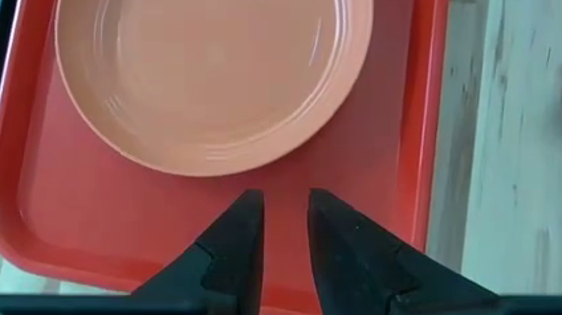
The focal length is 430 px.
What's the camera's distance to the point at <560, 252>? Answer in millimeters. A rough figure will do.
324 millimetres
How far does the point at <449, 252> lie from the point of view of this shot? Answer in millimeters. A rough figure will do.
330 millimetres
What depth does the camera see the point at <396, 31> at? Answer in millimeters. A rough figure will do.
342 millimetres
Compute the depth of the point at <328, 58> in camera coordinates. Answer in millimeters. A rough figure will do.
327 millimetres
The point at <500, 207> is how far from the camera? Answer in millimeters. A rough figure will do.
329 millimetres
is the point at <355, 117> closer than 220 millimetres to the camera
no
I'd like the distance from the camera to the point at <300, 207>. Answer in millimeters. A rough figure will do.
339 millimetres
